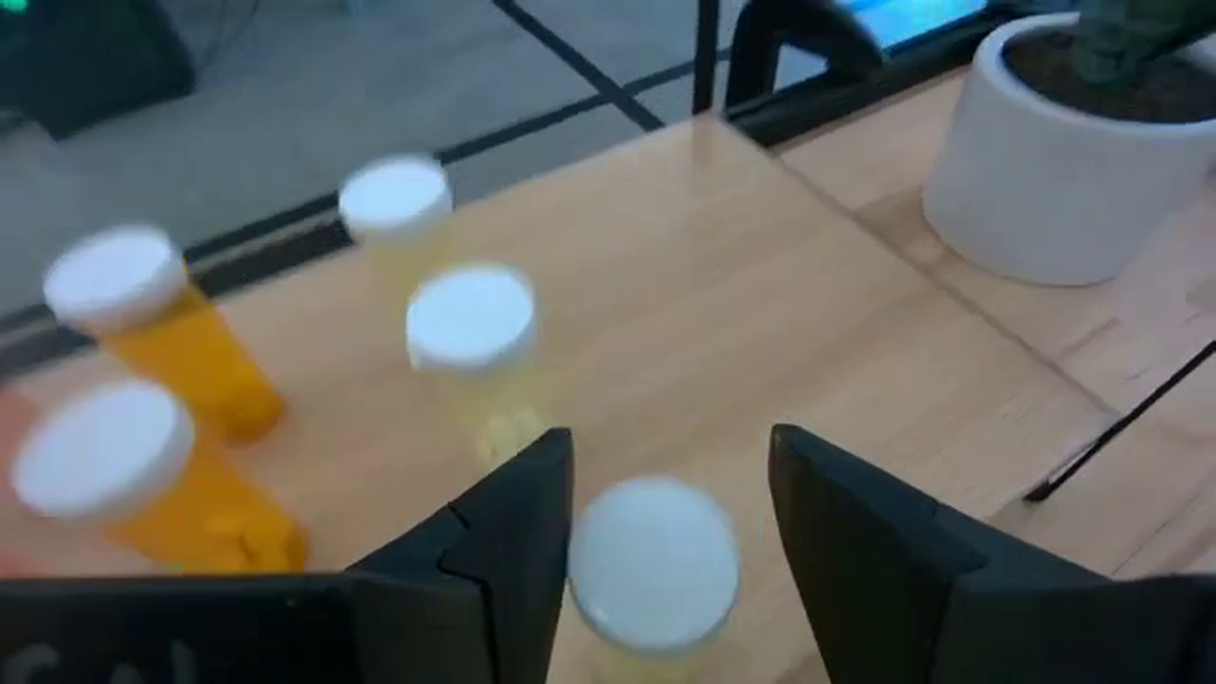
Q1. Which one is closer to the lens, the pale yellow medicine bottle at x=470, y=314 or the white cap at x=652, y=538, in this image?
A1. the white cap

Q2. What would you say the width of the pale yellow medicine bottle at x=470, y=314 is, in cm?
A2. 2.2 cm

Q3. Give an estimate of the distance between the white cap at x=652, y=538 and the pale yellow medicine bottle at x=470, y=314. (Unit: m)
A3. 0.059 m

